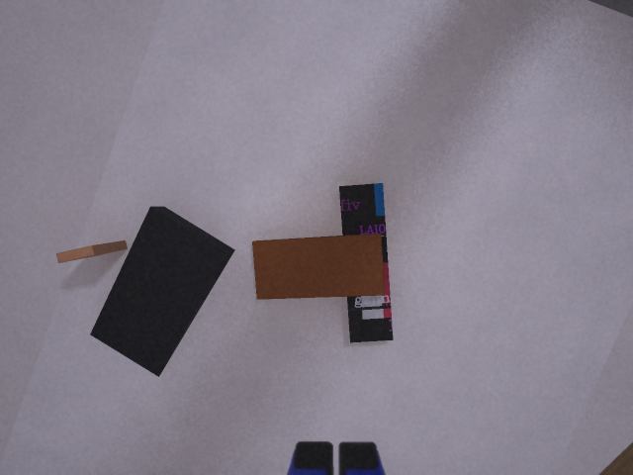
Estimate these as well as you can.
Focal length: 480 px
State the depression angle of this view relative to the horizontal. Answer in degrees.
86 degrees

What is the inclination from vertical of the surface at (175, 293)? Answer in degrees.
76 degrees

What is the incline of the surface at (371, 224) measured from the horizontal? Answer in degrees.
0 degrees

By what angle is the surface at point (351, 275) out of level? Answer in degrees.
10 degrees

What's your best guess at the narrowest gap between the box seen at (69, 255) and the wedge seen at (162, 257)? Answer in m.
0.008m

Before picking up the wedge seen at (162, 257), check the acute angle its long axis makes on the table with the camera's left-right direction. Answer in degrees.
59 degrees

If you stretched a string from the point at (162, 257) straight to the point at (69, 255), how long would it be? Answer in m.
0.064m

